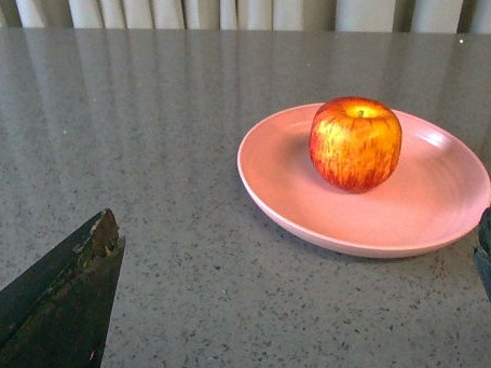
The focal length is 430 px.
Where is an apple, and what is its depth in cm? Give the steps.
Location: (354, 130)
Endpoints: (344, 189), (364, 98)
Size in the image = √((364 - 344)² + (189 - 98)²) = 93 px
Actual size ≈ 7.3 cm
Depth = focal length · actual size / size in the image = 430 · 7.3 / 93 = 33.8 cm
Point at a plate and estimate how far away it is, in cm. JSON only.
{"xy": [433, 200], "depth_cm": 33.2}
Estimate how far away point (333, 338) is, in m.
0.24
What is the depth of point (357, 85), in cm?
53.4
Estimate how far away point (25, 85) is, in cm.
52.3
